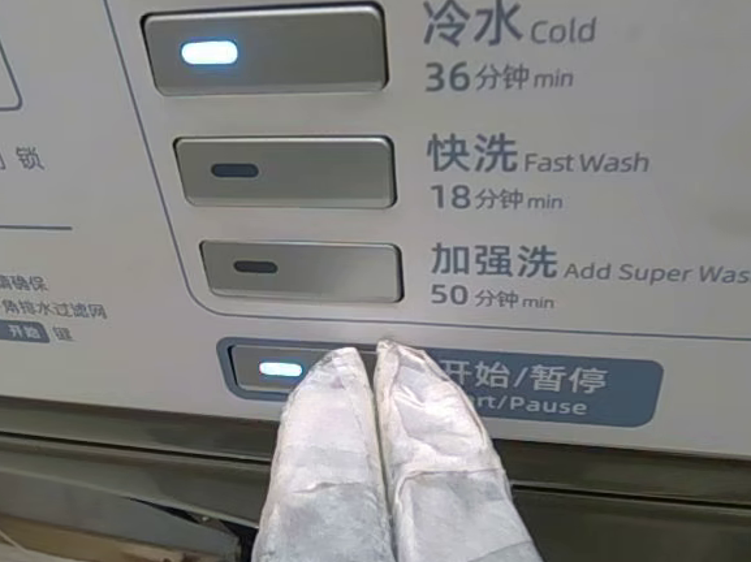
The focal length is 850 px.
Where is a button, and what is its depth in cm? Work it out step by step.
Location: (280, 47)
Edge pixels: (150, 56), (384, 46)
Apparent size = √((384 - 150)² + (56 - 46)²) = 234 px
Real size ≈ 2.9 cm
Distance from the camera = focal length · real size / apparent size = 850 · 2.9 / 234 = 10.5 cm
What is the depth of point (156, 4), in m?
0.101
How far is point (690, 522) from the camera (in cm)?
14.5
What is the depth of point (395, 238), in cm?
11.7
